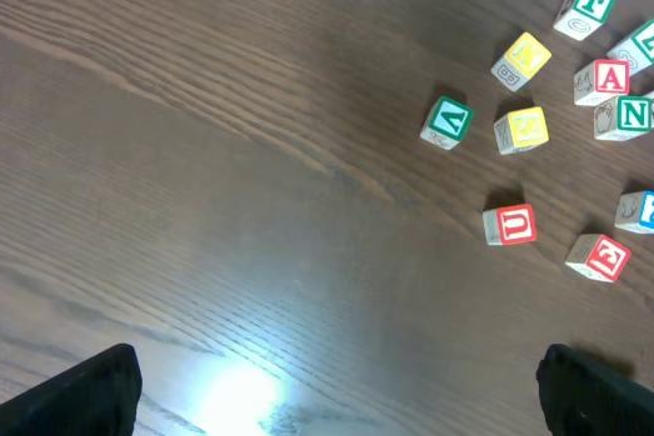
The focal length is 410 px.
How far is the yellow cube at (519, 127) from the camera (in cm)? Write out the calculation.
Actual span ≈ 3.3 cm
Endpoints: (517, 111), (524, 150)
Span in pixels = √((524 − 517)² + (150 − 111)²) = 40 px
Depth = focal length × actual span ÷ span in pixels = 410 × 3.3 ÷ 40 = 33.8 cm
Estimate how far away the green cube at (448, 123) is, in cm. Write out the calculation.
Actual span ≈ 3.4 cm
Endpoints: (427, 114), (465, 131)
Span in pixels = √((465 − 427)² + (131 − 114)²) = 42 px
Depth = focal length × actual span ÷ span in pixels = 410 × 3.4 ÷ 42 = 33.2 cm
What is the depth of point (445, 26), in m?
0.368
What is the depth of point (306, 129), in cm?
36.1
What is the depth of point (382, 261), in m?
0.357
